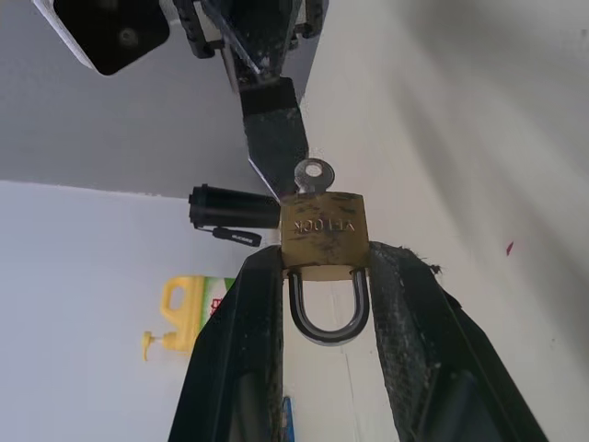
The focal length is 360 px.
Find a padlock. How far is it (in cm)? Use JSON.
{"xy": [324, 229], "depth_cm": 9.6}
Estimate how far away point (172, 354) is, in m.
0.719
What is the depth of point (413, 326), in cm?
6.6
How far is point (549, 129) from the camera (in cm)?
15.3
